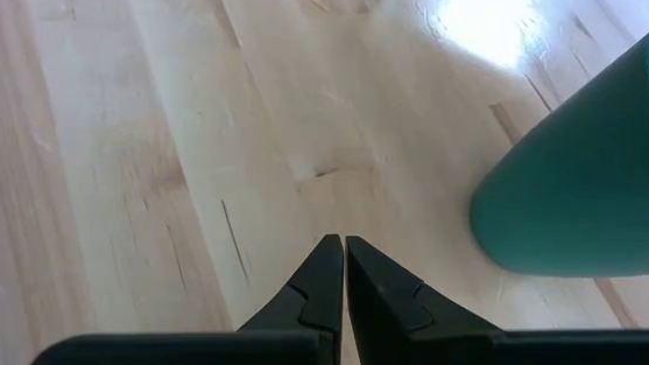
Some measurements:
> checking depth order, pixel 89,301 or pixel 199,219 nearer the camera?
Pixel 89,301.
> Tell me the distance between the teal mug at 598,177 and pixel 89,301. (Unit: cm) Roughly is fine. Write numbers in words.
Eighteen centimetres.
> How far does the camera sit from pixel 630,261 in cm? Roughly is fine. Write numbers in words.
Thirteen centimetres.
